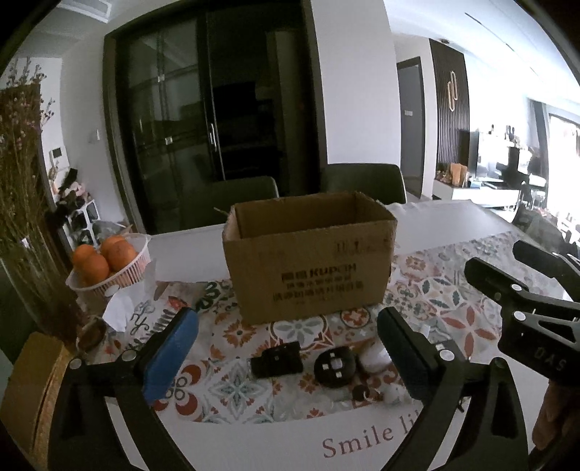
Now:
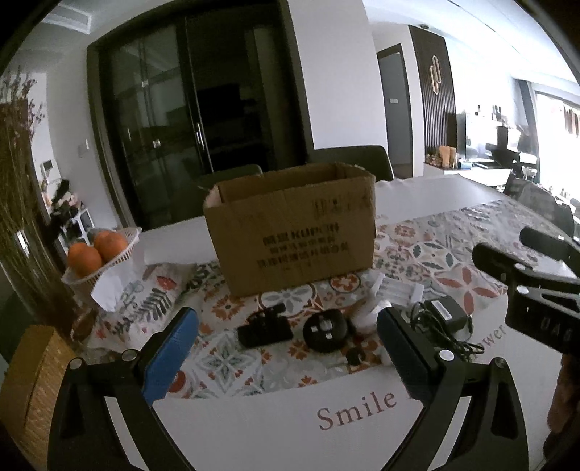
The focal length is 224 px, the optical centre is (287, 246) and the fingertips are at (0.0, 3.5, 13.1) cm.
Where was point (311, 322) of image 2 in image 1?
[323, 360]
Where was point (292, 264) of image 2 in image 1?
[307, 298]
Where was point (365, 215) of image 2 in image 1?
[383, 257]
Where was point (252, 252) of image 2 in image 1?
[269, 285]
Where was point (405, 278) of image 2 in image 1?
[412, 316]
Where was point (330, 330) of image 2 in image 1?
[340, 369]
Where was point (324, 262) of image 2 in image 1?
[338, 298]
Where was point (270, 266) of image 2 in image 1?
[285, 299]
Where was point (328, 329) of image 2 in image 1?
[338, 367]
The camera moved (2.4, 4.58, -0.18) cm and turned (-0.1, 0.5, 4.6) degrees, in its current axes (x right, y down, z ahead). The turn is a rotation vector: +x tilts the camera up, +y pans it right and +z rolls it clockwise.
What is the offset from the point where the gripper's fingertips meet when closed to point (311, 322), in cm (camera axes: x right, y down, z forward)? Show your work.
Same point in image 1: (323, 360)
Lens distortion: too large to triangulate
Depth by eye ≈ 24.7 cm
Right of the camera ≈ 2.8 cm
Down from the camera ≈ 8.9 cm
From the fingertips = (right, down, depth) - fingertips = (2.8, 8.9, 24.7) - (0.0, 3.5, 13.1) = (2.8, 5.4, 11.6) cm
Between the fingers? no
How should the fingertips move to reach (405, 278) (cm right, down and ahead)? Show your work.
Same point in image 1: (412, 316)
Lens distortion: too large to triangulate
Depth by eye ≈ 31.1 cm
Right of the camera ≈ 18.4 cm
Down from the camera ≈ 5.0 cm
From the fingertips = (right, down, depth) - fingertips = (18.4, 5.0, 31.1) - (0.0, 3.5, 13.1) = (18.4, 1.5, 18.0) cm
Between the fingers? no
